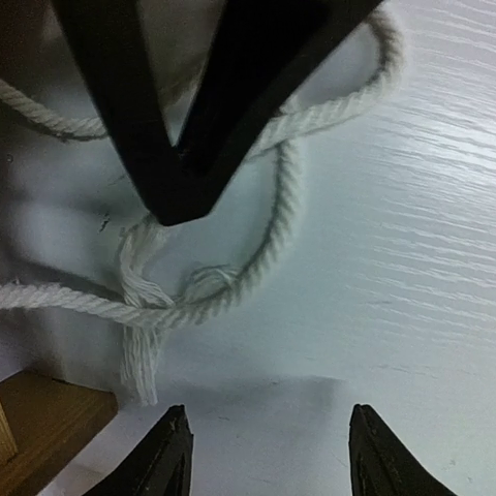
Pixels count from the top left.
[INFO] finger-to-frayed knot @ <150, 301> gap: 5.9 centimetres
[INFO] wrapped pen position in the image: wrapped pen not visible
